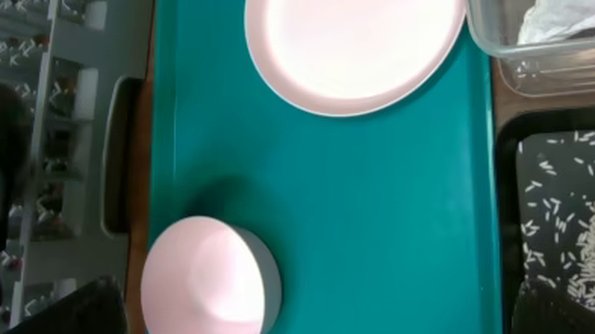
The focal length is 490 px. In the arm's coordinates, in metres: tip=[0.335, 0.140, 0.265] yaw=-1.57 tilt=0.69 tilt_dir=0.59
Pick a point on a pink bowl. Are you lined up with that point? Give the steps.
Pink bowl: pixel (211, 277)
Spot straight below the gripper: (482, 223)
Gap right in the picture: about -0.223 m
Gap up in the picture: about -0.052 m
Picture right, in the arm's axes = (cos(yaw), sin(yaw)) = (cos(-1.57), sin(-1.57)) = (0.001, -1.000)
Picture up, in the arm's axes = (-sin(yaw), cos(yaw)) = (1.000, 0.001)
Move = gap right * picture right + gap up * picture up = -0.223 * (0.001, -1.000) + (-0.052) * (1.000, 0.001) = (-0.052, 0.223) m
New position = tip + move = (0.335, 0.140) + (-0.052, 0.223) = (0.283, 0.363) m
Length of the move = sqrt((-0.052)^2 + 0.223^2) = 0.229 m
Lined up (within 0.02 m)? 0.229 >= 0.02, so no
